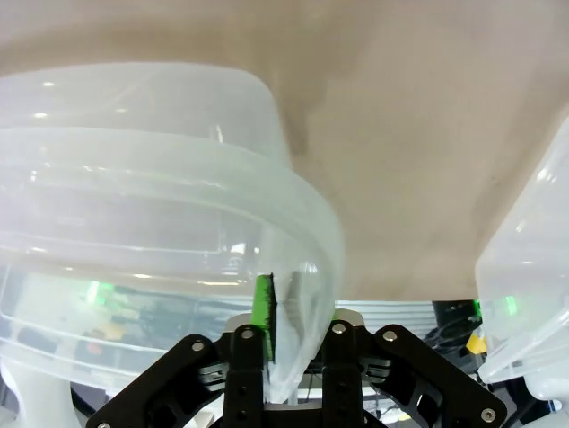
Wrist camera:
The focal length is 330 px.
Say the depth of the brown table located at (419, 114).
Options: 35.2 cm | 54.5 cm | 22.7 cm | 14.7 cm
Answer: 14.7 cm
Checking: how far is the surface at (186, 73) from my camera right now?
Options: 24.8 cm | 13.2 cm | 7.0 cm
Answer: 13.2 cm
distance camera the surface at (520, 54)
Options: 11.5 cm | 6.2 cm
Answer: 11.5 cm
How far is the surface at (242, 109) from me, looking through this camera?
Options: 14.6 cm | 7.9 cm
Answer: 14.6 cm
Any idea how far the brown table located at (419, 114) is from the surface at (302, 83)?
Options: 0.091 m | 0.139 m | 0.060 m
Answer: 0.060 m
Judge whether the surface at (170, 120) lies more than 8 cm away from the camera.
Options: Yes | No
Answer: Yes
